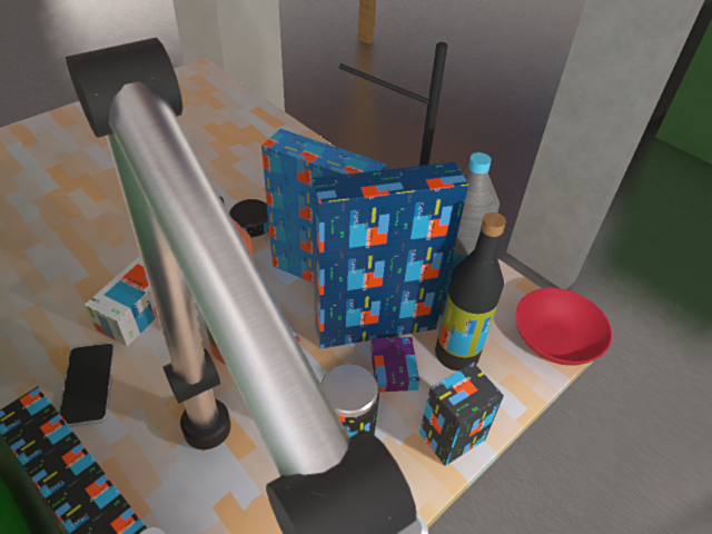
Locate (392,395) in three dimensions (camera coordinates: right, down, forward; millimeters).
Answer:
(57, 204, 929)

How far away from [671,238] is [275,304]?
2.594 metres

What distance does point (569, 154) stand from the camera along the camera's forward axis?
195.8 centimetres

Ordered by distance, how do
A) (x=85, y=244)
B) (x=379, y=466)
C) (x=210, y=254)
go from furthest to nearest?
(x=85, y=244) → (x=210, y=254) → (x=379, y=466)

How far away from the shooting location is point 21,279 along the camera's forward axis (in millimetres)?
1066

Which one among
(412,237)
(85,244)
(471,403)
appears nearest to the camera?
(471,403)

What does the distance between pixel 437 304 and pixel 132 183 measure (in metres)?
0.624

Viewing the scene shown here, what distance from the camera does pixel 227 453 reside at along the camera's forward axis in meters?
0.851

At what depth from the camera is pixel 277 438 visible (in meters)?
0.294

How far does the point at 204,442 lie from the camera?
83.3 cm

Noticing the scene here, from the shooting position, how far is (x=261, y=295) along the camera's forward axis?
324 millimetres

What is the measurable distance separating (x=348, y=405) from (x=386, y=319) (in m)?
0.223

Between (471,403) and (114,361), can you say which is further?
(114,361)

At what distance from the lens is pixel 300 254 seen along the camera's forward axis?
104.7 centimetres

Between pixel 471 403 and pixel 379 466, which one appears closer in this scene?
pixel 379 466

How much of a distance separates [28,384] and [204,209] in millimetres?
751

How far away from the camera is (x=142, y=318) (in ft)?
3.224

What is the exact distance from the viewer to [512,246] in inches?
93.10

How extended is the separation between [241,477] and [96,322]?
14.47 inches

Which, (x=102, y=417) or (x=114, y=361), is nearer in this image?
(x=102, y=417)

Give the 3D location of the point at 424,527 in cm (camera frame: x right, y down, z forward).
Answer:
(4.7, 17.9, 40.1)

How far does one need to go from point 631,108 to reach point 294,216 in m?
1.235

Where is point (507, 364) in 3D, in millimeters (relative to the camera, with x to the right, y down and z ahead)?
(254, 163, 979)
